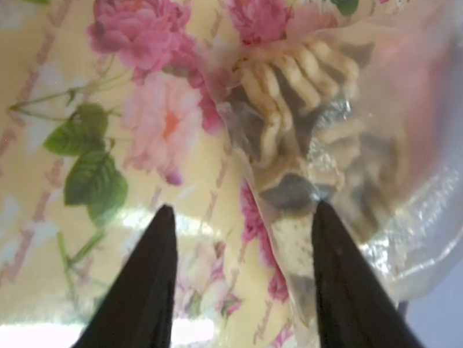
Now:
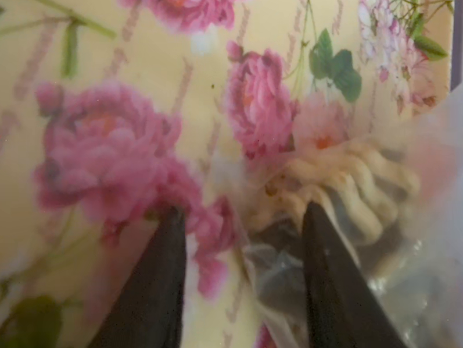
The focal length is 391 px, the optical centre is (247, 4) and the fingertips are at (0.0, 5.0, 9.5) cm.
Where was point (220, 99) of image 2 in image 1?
out of view
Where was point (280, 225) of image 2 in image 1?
[236, 89]
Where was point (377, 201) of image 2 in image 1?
[319, 79]
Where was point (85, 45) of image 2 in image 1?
out of view
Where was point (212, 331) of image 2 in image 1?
[213, 157]
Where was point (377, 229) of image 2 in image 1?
[316, 99]
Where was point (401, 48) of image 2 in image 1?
out of view
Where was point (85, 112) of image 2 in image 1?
out of view
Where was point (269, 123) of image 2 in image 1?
[264, 21]
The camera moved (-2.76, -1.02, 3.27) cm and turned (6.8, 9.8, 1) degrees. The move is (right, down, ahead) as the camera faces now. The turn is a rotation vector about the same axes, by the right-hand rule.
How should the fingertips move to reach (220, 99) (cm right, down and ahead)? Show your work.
In image 1: out of view, so can't triangulate
Depth ~ 11.7 cm
Right of the camera = (x - centre x) * depth / focal length = (220 - 247) * 11.7 / 391 = -0.8 cm
Down from the camera = (y - centre y) * depth / focal length = (99 - 4) * 11.7 / 391 = 2.8 cm
Offset = (right, down, depth) - fingertips = (-0.8, 2.8, 11.7) - (0.0, 5.0, 9.5) = (-0.8, -2.2, 2.2) cm
Between the fingers? no
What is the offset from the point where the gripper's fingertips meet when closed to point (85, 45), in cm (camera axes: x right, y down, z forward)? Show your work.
In image 1: out of view, so can't triangulate
Depth ~ 9.2 cm
Right of the camera = (x - centre x) * depth / focal length = (85 - 247) * 9.2 / 391 = -3.8 cm
Down from the camera = (y - centre y) * depth / focal length = (45 - 4) * 9.2 / 391 = 1.0 cm
Offset = (right, down, depth) - fingertips = (-3.8, 1.0, 9.2) - (0.0, 5.0, 9.5) = (-3.8, -4.0, -0.3) cm
Between the fingers? no
